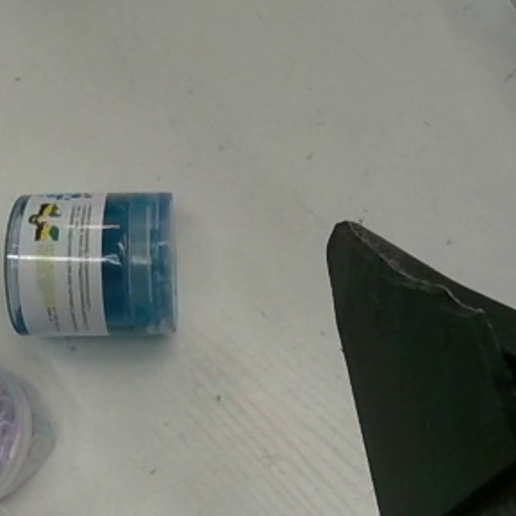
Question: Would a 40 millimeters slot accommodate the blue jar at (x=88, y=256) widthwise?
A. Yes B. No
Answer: B. No

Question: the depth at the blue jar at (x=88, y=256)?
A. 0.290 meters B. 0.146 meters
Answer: A. 0.290 meters

